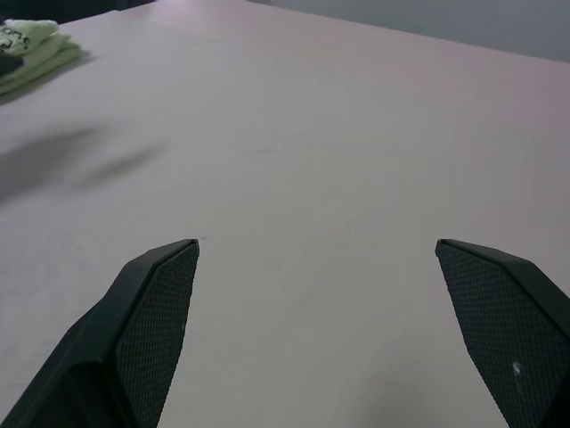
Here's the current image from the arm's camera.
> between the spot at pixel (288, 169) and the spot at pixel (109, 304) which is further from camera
the spot at pixel (288, 169)
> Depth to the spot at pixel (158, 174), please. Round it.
11 inches
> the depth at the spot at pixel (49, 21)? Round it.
17 inches
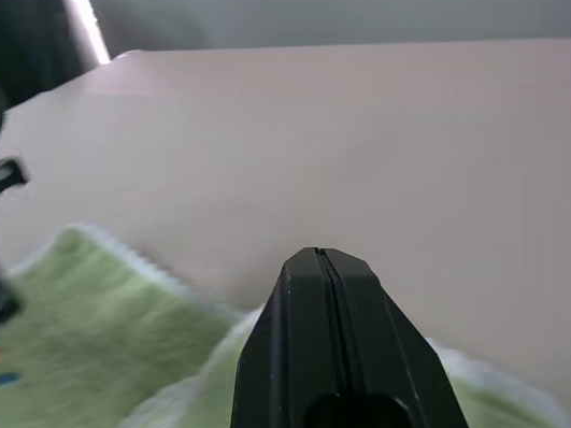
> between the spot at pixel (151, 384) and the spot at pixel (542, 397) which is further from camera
the spot at pixel (151, 384)
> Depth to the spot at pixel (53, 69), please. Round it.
32 inches
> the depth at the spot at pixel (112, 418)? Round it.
7 inches
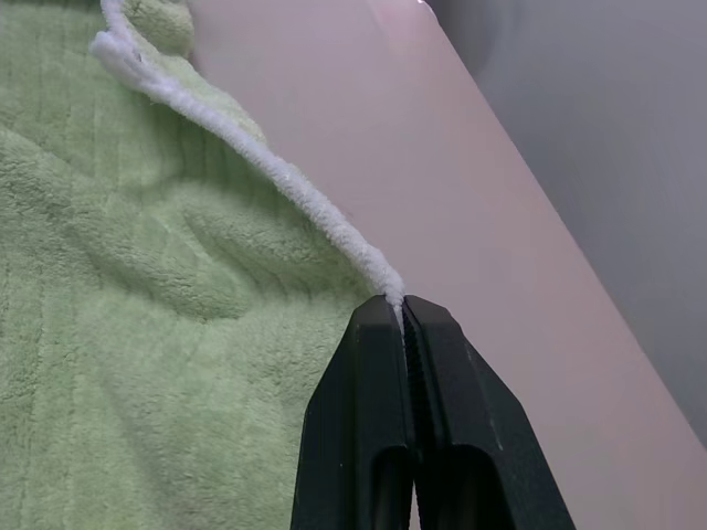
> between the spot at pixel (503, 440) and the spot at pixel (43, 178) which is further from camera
the spot at pixel (43, 178)
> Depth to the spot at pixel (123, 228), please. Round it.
5 inches
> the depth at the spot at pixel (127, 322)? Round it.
4 inches
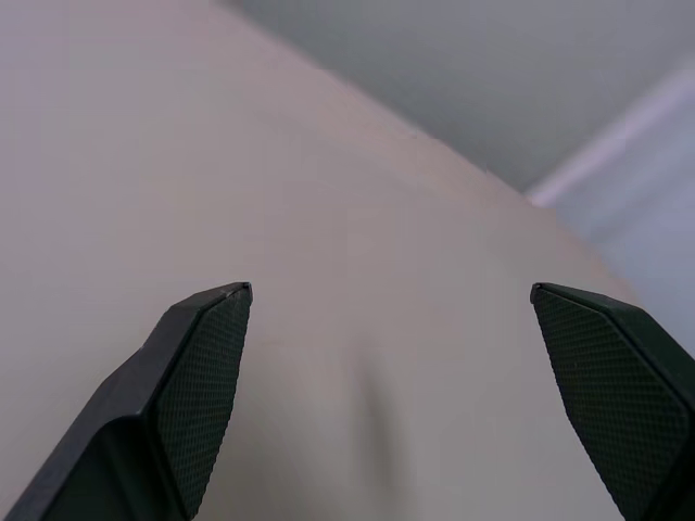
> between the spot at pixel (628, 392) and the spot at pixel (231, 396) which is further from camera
the spot at pixel (231, 396)
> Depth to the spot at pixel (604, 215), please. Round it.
34 inches
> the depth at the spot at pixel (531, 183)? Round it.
35 inches
